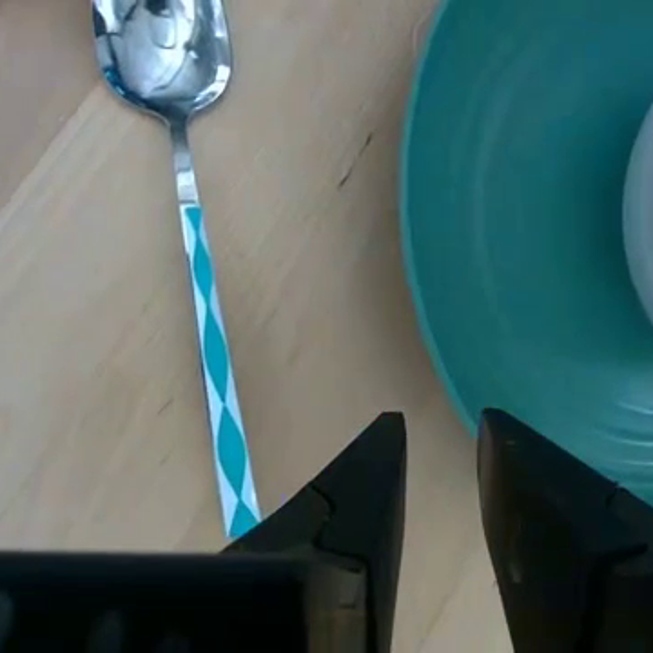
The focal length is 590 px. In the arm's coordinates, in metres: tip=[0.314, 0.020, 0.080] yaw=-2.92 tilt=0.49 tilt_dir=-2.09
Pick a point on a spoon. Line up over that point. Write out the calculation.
Spoon: at (160, 37)
Spot straight below the gripper: (314, 392)
Offset right in the image ≈ -0.048 m
Offset up in the image ≈ 0.103 m
Image right, in the arm's axes = (cos(yaw), sin(yaw)) = (cos(-2.92), sin(-2.92)) = (-0.976, -0.220)
Image up, in the arm's axes = (-sin(yaw), cos(yaw)) = (0.220, -0.976)
Move = offset right × image right + offset up × image up = -0.048 × (-0.976, -0.220) + 0.103 × (0.220, -0.976) = (0.070, -0.090) m
Target = tip + move = (0.314, 0.020) + (0.070, -0.090) = (0.384, -0.070) m
Length of the move = √(0.070² + (-0.090)²) = 0.114 m
Already lined up (within 0.02 m)? 0.114 ≥ 0.02, so no
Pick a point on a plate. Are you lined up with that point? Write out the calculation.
Plate: at (543, 71)
Spot straight below the gripper: (314, 392)
Offset right in the image ≈ 0.076 m
Offset up in the image ≈ 0.108 m
Image right, in the arm's axes = (cos(yaw), sin(yaw)) = (cos(-2.92), sin(-2.92)) = (-0.976, -0.220)
Image up, in the arm's axes = (-sin(yaw), cos(yaw)) = (0.220, -0.976)
Move = offset right × image right + offset up × image up = 0.076 × (-0.976, -0.220) + 0.108 × (0.220, -0.976) = (-0.050, -0.122) m
Target = tip + move = (0.314, 0.020) + (-0.050, -0.122) = (0.264, -0.102) m
Length of the move = √((-0.050)² + (-0.122)²) = 0.132 m
Lined up (within 0.02 m)? 0.132 ≥ 0.02, so no
